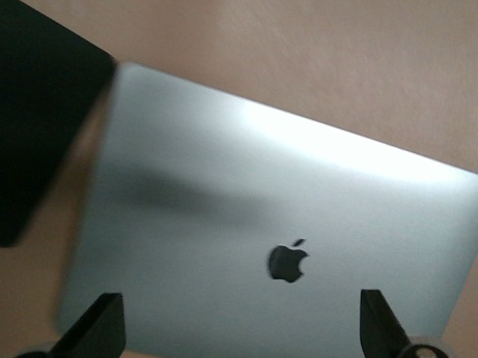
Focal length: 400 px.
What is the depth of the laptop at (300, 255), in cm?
31.9
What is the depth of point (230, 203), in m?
0.297
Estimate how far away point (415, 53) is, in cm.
30.2
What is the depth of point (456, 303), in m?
0.344
